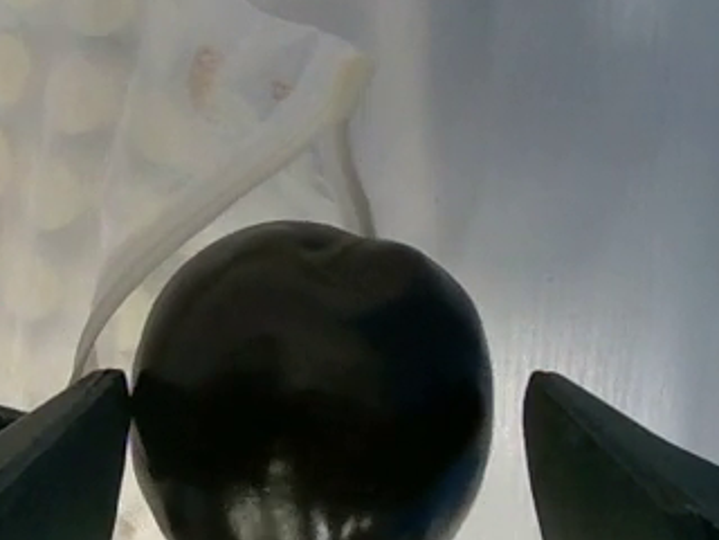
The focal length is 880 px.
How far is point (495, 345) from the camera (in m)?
0.225
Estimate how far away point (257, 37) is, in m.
0.215
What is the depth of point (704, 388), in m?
0.217
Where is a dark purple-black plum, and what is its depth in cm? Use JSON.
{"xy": [306, 446], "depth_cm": 13.1}
